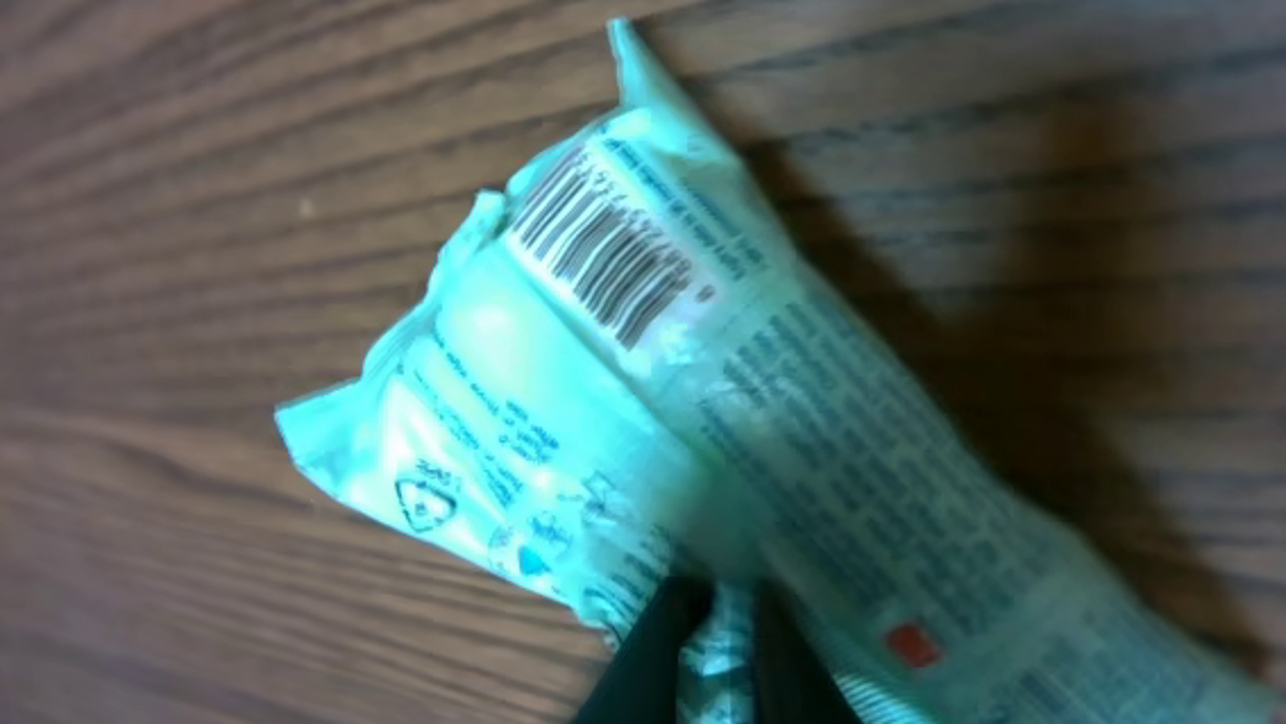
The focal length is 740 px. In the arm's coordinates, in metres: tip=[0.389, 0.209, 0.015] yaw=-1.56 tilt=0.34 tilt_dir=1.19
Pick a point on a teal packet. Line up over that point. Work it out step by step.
Teal packet: at (629, 409)
Going straight down, the gripper lands at: (715, 616)
Error right in the image: about -0.010 m
Error up in the image: about 0.027 m
Image right, in the arm's axes = (cos(yaw), sin(yaw)) = (cos(-1.56), sin(-1.56)) = (0.011, -1.000)
Image up, in the arm's axes = (-sin(yaw), cos(yaw)) = (1.000, 0.011)
Move = error right * image right + error up * image up = -0.010 * (0.011, -1.000) + 0.027 * (1.000, 0.011) = (0.027, 0.010) m
Goal = tip + move = (0.389, 0.209) + (0.027, 0.010) = (0.416, 0.219) m
Length of the move = sqrt(0.027^2 + 0.010^2) = 0.029 m
Lined up before moving (within 0.02 m)? 0.029 >= 0.02, so no
